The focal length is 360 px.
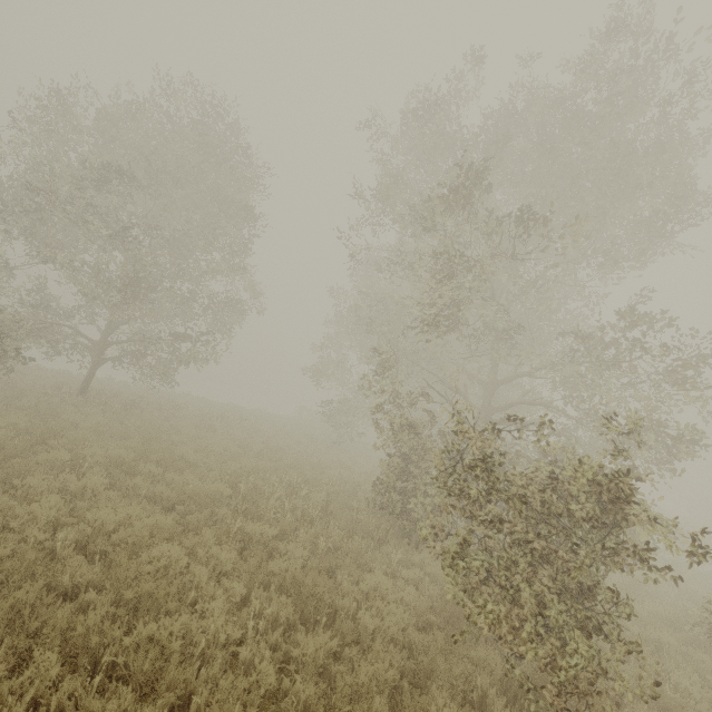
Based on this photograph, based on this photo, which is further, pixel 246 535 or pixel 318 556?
pixel 246 535

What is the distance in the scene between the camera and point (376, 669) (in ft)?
13.9

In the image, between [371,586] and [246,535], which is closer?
[371,586]

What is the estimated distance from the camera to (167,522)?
659 centimetres

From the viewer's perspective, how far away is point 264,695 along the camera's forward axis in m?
4.23

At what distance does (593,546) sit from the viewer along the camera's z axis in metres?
4.43

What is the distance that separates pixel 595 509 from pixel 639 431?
1.18m

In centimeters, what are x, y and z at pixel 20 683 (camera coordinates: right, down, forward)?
(-330, 322, 349)

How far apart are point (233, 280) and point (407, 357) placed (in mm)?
11153

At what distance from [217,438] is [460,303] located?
12.2m

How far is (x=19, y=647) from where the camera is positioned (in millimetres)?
3779

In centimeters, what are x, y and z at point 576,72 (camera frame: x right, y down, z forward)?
(658, -843, 1068)

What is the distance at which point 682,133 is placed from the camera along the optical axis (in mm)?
12231

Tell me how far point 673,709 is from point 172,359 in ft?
71.0

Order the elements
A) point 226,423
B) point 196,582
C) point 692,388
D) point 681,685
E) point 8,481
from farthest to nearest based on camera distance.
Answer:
point 226,423, point 692,388, point 8,481, point 681,685, point 196,582

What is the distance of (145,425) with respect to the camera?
13.9 metres

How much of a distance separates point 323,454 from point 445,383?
28.6 ft

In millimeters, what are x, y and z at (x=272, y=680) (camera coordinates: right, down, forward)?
(-935, 3626, 3971)

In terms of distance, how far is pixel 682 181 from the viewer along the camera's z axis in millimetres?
11098

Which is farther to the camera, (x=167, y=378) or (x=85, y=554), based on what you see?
(x=167, y=378)

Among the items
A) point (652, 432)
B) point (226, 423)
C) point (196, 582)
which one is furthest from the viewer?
point (226, 423)

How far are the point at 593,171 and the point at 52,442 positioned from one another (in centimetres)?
1819

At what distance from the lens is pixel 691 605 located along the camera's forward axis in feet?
33.7
